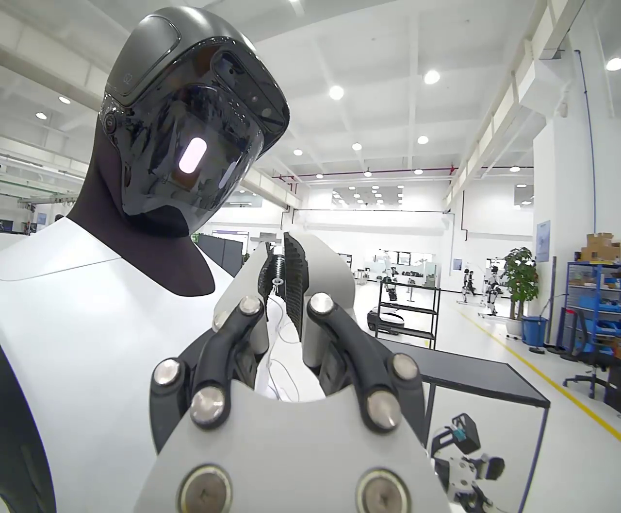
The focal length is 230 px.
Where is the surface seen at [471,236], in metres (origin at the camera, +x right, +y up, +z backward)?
(5.060, 0.257, -6.647)

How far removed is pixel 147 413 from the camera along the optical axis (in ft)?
0.551

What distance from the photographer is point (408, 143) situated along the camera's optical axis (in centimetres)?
582.5

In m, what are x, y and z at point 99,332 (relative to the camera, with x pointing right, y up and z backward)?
(-0.151, -0.066, -0.172)

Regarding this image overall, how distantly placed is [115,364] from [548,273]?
5.932 metres

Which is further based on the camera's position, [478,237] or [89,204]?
[478,237]

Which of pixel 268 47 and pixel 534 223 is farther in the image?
pixel 534 223

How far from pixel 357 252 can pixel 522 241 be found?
456.9 cm

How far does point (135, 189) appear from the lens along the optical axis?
0.792 ft

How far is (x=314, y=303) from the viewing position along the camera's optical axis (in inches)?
3.42

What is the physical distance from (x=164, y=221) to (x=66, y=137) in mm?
7582

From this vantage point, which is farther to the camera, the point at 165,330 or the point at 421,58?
the point at 421,58

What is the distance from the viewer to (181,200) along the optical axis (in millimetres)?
267

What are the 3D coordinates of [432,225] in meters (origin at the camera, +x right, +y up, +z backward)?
(4.060, 0.629, -7.059)

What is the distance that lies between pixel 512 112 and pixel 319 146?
13.917 ft

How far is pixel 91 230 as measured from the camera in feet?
0.741

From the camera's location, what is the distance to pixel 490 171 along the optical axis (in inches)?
244.73

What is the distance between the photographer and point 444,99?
14.552 ft

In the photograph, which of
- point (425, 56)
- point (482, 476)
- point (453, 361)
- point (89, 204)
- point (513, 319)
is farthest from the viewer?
point (513, 319)

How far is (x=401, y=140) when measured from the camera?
19.030 feet

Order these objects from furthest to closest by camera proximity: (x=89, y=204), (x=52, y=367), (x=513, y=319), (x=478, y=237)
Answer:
(x=478, y=237) → (x=513, y=319) → (x=89, y=204) → (x=52, y=367)

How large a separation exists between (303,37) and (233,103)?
4714 mm

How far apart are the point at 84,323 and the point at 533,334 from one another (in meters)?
5.893
